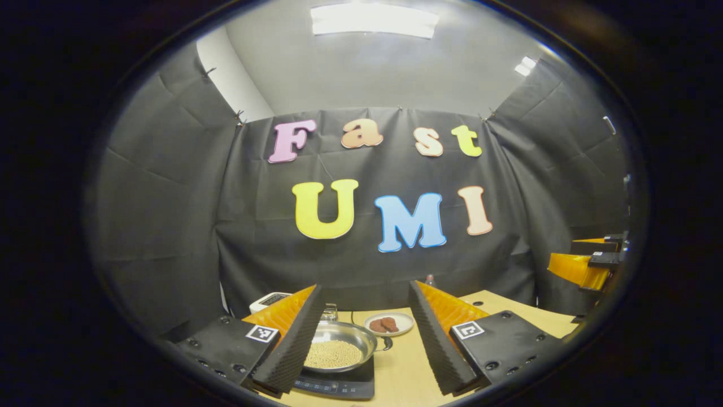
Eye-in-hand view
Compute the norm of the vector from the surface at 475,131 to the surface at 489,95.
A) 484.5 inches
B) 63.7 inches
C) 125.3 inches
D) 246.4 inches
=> B) 63.7 inches
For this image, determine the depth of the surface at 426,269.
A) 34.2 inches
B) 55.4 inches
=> A) 34.2 inches
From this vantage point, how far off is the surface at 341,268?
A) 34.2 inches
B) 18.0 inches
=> A) 34.2 inches
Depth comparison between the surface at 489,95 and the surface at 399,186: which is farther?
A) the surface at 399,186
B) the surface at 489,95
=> B) the surface at 489,95
